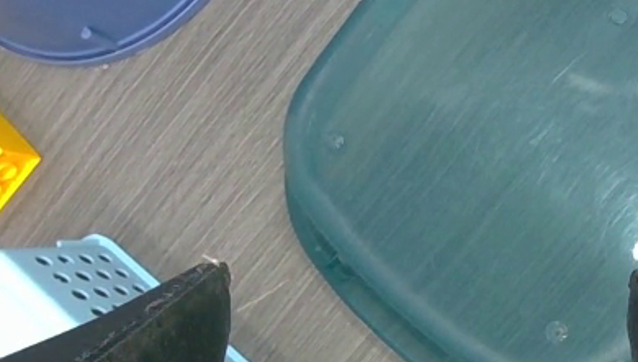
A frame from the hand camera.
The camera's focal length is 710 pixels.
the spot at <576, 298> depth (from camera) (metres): 0.270
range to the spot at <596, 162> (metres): 0.269
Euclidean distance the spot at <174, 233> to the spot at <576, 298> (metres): 0.258
